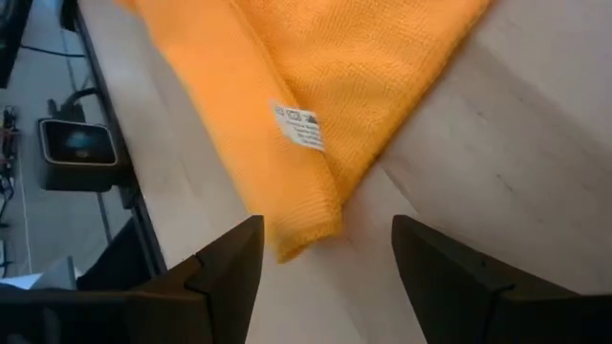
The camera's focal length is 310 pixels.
Along the gripper's pointing direction, would the white tag lie beyond a 0.01 m advance? Yes or no?
Answer: yes
The orange towel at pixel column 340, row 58: nearer than 0.15 m to the end effector's fingertips? Yes or no?
Answer: yes
pointing at the white tag: required horizontal and vertical move
Measure in m. Roughly is fine.
Answer: left by 0.01; up by 0.03
